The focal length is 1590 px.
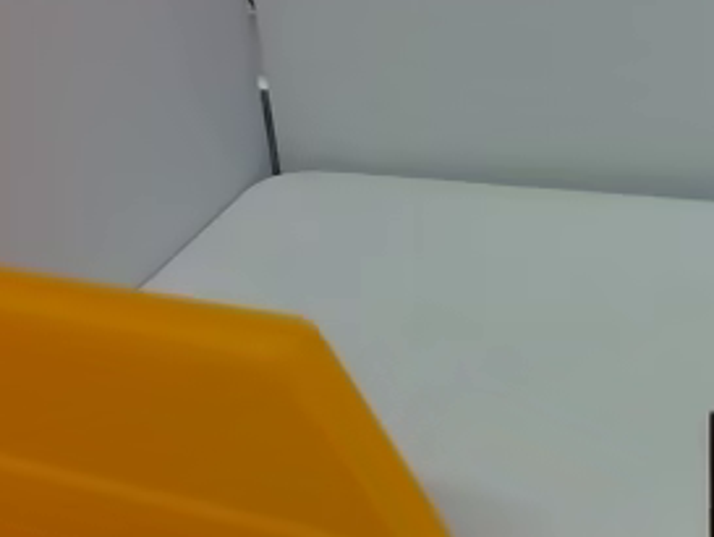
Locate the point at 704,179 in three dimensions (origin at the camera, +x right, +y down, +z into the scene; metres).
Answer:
(0.158, -0.041, 0.715)

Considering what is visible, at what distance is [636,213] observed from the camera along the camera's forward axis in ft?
2.29

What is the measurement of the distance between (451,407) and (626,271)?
11.9cm

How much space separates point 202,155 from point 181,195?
2.4 cm

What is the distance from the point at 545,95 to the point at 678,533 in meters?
0.28

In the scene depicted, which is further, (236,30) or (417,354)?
(236,30)

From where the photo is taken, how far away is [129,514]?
451 mm

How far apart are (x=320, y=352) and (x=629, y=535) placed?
0.16 meters

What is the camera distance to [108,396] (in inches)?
17.10

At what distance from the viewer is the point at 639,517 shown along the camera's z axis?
50.9 cm

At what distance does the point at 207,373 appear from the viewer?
41.2 centimetres

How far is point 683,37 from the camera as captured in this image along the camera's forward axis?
68.8 centimetres

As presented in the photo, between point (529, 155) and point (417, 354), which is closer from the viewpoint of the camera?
point (417, 354)

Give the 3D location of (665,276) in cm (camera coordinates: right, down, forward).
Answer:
(12.6, 0.3, 64.6)

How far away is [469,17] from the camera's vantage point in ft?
2.36

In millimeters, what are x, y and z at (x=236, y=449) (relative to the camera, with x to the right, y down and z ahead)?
(-31, 47, 420)

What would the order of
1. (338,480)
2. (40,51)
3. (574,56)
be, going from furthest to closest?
(574,56) > (40,51) > (338,480)

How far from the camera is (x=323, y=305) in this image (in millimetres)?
657

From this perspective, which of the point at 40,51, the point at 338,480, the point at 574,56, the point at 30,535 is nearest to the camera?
the point at 338,480

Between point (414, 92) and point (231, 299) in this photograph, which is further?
point (414, 92)

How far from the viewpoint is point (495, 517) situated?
51.8 centimetres

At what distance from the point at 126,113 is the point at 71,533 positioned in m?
0.24

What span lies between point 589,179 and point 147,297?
1.173 ft
